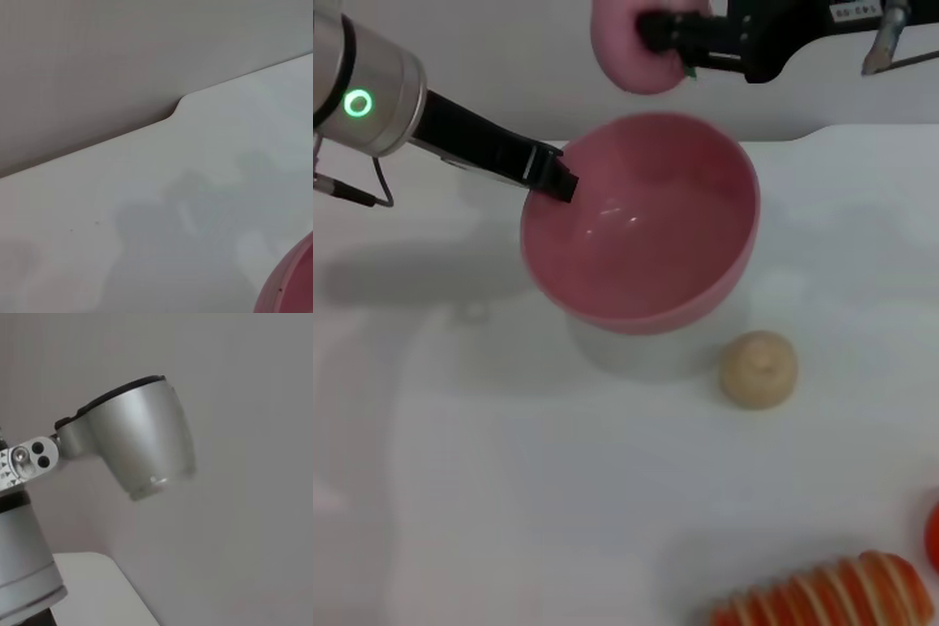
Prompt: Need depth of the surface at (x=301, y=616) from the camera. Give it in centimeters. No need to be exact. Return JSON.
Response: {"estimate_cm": 57}

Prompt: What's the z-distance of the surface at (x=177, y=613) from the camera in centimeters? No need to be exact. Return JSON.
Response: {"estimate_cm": 72}

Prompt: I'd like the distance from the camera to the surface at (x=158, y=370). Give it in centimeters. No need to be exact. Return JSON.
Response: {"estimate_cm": 72}

